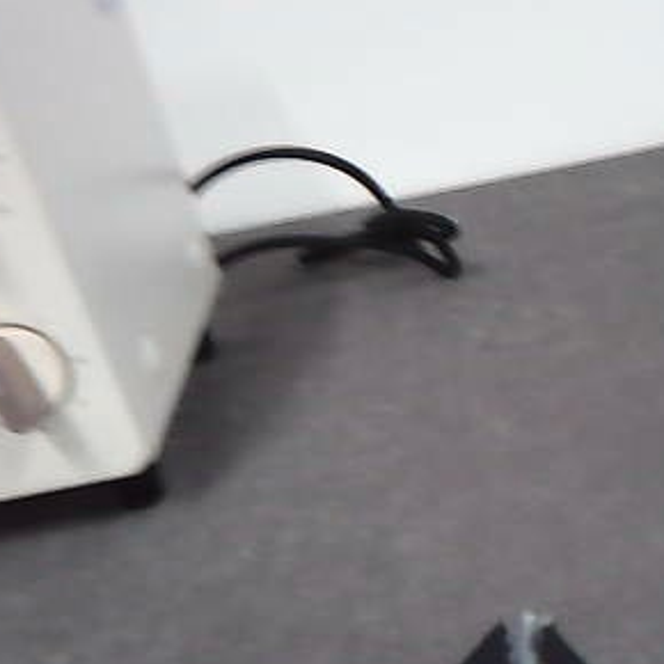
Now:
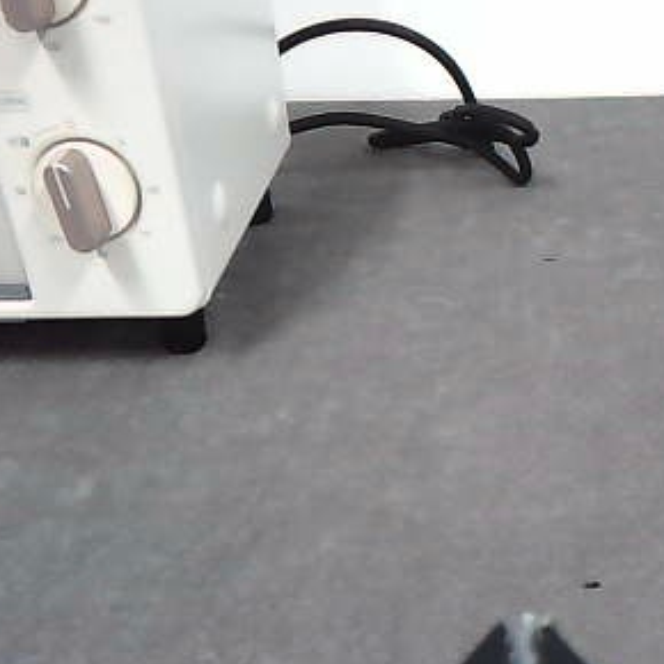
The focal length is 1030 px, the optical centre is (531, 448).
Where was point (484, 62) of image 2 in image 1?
[399, 162]
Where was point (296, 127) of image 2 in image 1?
[225, 259]
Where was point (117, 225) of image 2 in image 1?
[52, 400]
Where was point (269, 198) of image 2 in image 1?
[209, 334]
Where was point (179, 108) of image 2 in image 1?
[95, 277]
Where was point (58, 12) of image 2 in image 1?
out of view
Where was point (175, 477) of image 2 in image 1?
[145, 638]
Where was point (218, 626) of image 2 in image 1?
out of view
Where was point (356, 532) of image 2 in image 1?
[330, 663]
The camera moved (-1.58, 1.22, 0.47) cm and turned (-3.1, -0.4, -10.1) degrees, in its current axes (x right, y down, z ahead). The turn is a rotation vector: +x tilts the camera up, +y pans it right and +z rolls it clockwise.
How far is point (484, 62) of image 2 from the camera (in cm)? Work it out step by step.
Match in image 1: (399, 162)
Lens distortion: small
With the camera's turn undone = (399, 162) rotated by (3.1, 0.4, 10.1) degrees = (462, 83)
Disparity in x = 462 − 484 = -22 px
Pixels from centre = 462 − 531 = -69 px
Depth = (focal length × move right − pixels from centre × move ahead) ÷ disparity = (1030 × (-1.58) − (-69) × 0.47) ÷ (-22) = (-1627.4 − (-32.43)) ÷ (-22) = -1594.97 ÷ (-22) = 72.5 cm
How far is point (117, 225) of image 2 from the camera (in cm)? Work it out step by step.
Match in image 1: (52, 400)
Lens distortion: small
With the camera's turn undone = (52, 400) rotated by (3.1, 0.4, 10.1) degrees = (79, 261)
Disparity in x = 79 − 117 = -38 px
Pixels from centre = 79 − 531 = -452 px
Depth = (focal length × move right − pixels from centre × move ahead) ÷ disparity = (1030 × (-1.58) − (-452) × 0.47) ÷ (-38) = (-1627.4 − (-212.44)) ÷ (-38) = -1414.96 ÷ (-38) = 37.2 cm
